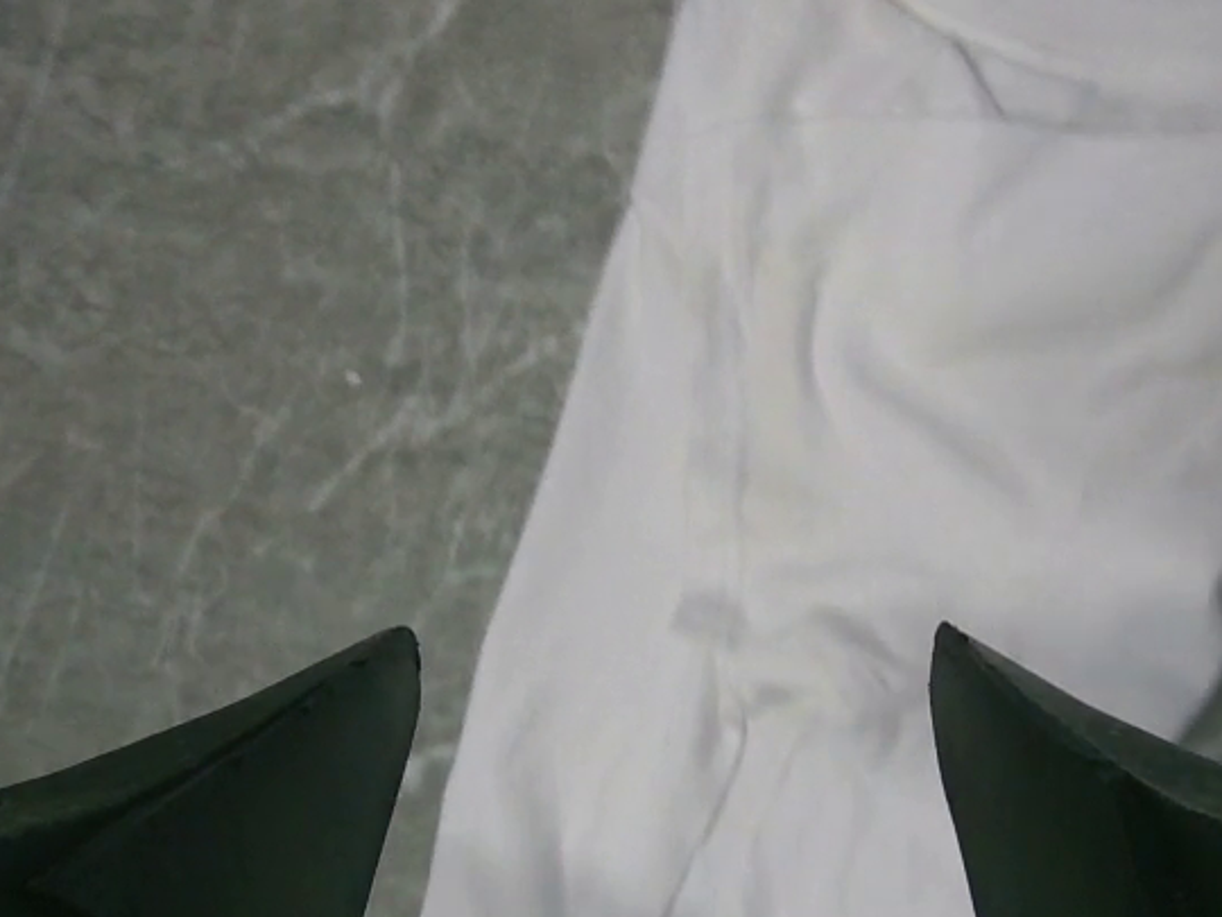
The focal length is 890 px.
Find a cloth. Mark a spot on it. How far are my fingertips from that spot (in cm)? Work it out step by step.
Where the fingertips would meet: pixel (669, 649), depth ≈ 14.9 cm
Cloth: pixel (978, 338), depth ≈ 29.0 cm
Forward = object depth - fingertip depth = 29.0 - 14.9 = 14.1 cm
Right of the fingertips ≈ 9.6 cm
Down from the fingertips ≈ -8.4 cm
Total distance = sqrt(forward^2 + right^2 + down^2) = sqrt(14.1^2 + 9.6^2 + (-8.4)^2) = 19.0 cm
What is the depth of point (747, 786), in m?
0.34
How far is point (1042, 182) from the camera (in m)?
0.28
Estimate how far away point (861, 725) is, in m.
0.32
